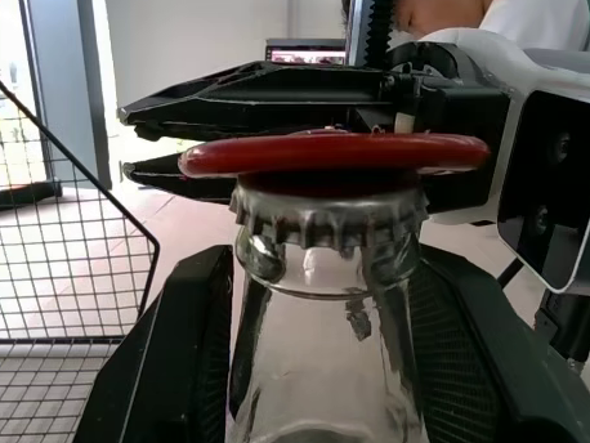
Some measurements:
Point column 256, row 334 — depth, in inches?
3.4 inches
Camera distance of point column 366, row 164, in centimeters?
7.1 centimeters
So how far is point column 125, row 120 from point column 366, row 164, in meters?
0.063 meters
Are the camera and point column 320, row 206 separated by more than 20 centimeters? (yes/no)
no
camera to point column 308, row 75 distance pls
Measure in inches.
4.9 inches
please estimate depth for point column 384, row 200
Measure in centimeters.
7.3 centimeters
